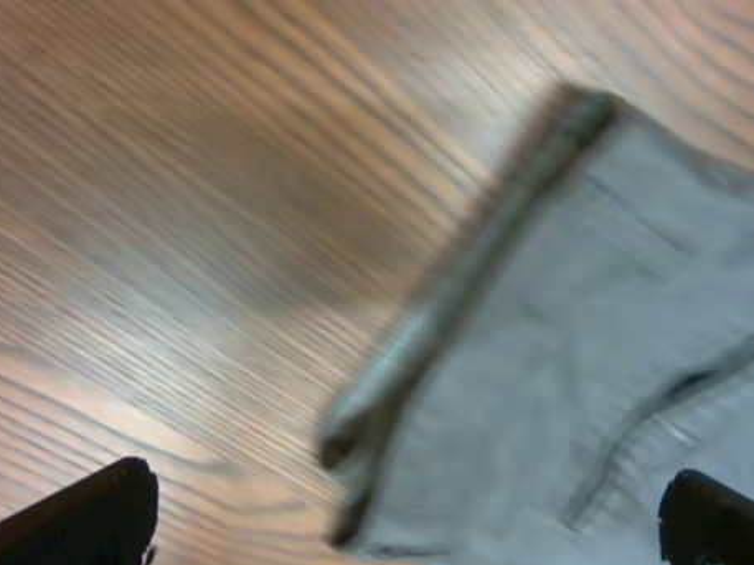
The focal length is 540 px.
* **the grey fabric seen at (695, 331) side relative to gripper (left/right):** right
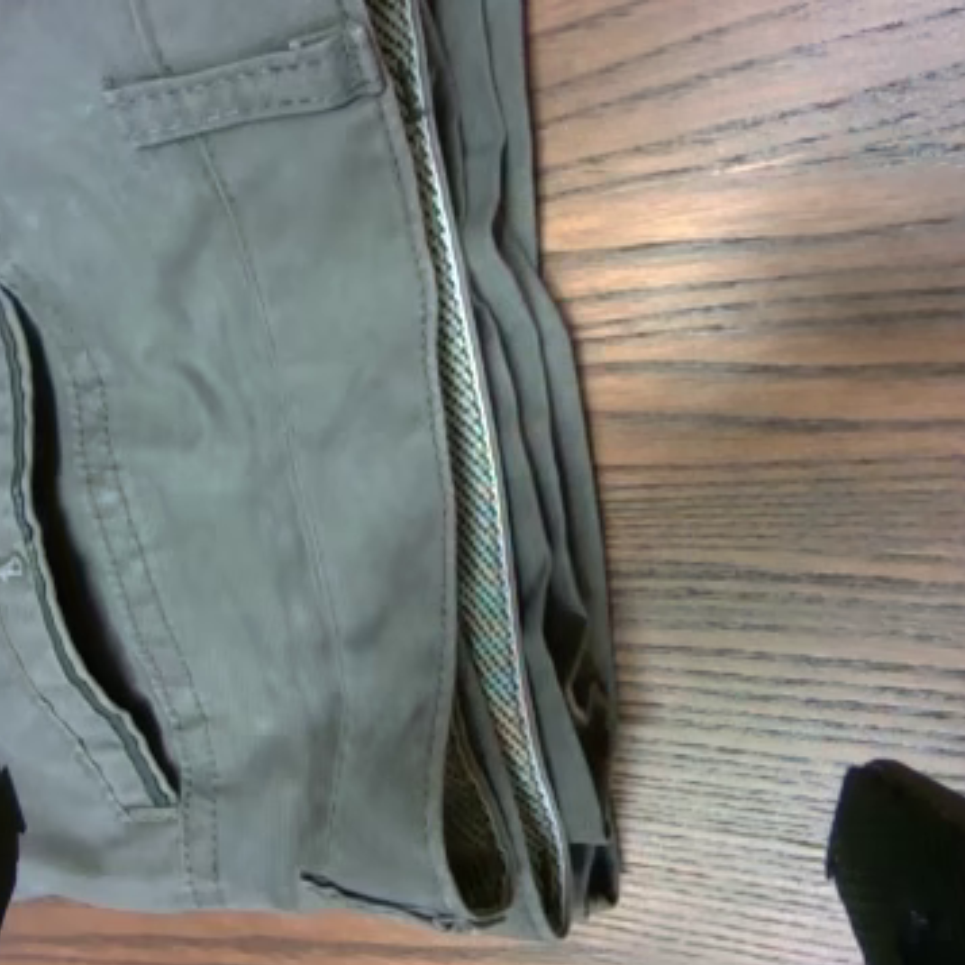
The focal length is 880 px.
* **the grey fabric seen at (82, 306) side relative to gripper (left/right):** left
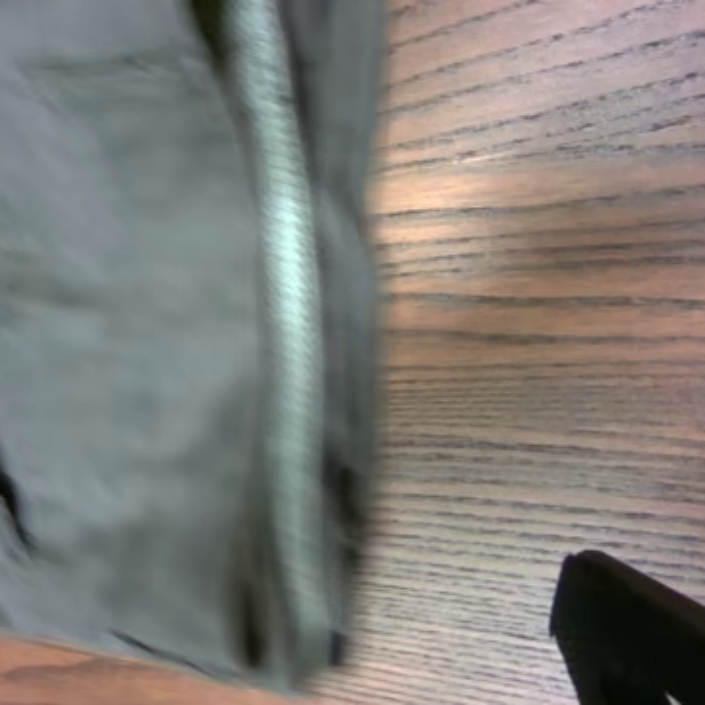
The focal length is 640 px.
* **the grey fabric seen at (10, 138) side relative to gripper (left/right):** left
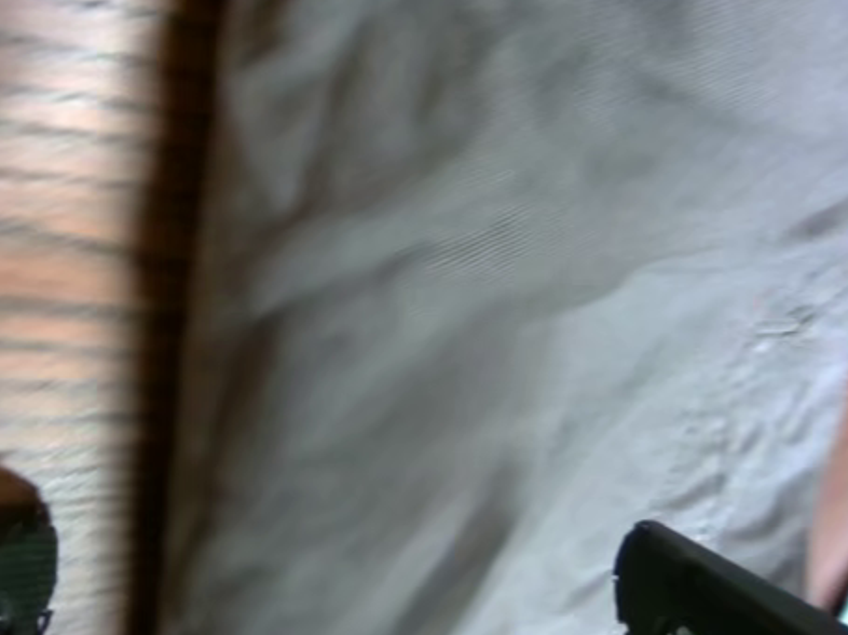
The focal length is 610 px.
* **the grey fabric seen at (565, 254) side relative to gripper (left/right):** right
